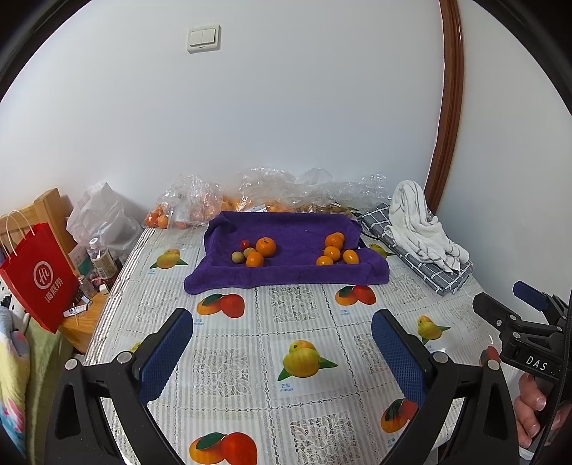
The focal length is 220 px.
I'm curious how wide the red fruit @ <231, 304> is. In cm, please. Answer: ~4.5 cm
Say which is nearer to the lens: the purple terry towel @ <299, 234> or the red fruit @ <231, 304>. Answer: The red fruit
